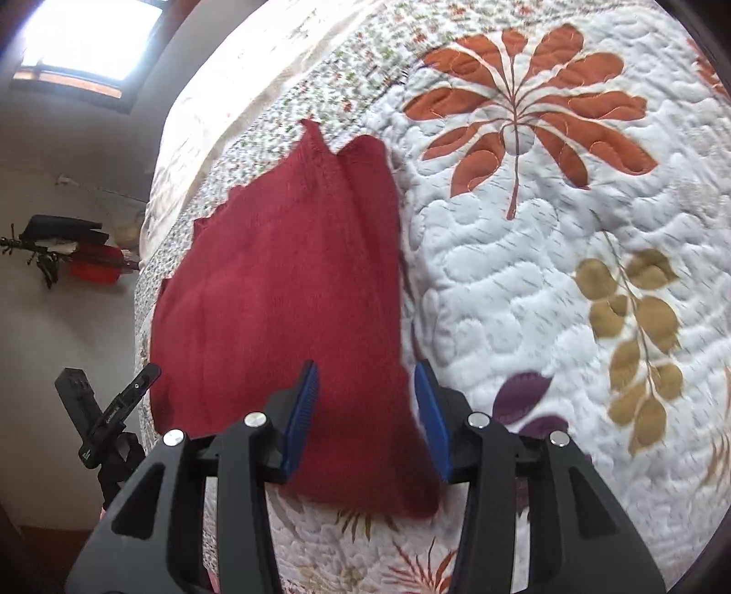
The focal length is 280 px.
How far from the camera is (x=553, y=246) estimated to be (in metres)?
0.106

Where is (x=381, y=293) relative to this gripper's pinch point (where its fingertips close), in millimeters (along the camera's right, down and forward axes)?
(7, -41, 26)

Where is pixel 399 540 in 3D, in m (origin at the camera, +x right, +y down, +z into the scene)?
(0.020, 0.155, 0.131)

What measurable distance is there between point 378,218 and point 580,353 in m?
0.131

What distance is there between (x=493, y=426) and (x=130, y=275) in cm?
260.9

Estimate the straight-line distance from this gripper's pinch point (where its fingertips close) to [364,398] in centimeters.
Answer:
2.5

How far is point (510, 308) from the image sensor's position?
0.373 ft

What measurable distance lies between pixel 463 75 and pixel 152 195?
1040 millimetres

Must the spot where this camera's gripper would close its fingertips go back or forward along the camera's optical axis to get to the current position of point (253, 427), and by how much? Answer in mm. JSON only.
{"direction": "back", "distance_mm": 57}

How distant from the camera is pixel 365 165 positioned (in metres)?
0.168

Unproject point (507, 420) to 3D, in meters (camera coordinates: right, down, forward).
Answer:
(0.061, 0.052, 0.103)

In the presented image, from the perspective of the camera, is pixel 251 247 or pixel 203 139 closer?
pixel 251 247

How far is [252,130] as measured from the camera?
33.6 centimetres

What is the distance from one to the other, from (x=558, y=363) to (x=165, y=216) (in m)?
0.858

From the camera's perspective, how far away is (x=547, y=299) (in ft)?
0.346

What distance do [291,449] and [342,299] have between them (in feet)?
0.335

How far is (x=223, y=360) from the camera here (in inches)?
9.08

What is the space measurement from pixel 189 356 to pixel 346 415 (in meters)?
0.244

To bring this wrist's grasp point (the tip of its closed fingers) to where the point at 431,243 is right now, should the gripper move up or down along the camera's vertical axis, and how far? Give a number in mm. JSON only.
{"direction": "up", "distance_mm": 66}

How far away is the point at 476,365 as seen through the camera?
0.117 metres

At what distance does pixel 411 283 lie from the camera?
0.514 feet

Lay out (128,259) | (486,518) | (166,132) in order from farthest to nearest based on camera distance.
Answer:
1. (128,259)
2. (166,132)
3. (486,518)

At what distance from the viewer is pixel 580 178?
3.75 inches

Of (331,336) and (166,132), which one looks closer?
(331,336)

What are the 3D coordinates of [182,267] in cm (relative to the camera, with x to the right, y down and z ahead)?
(-27.7, -4.9, 35.3)

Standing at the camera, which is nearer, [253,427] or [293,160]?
[253,427]

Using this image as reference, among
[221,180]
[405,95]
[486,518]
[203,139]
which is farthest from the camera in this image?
[203,139]
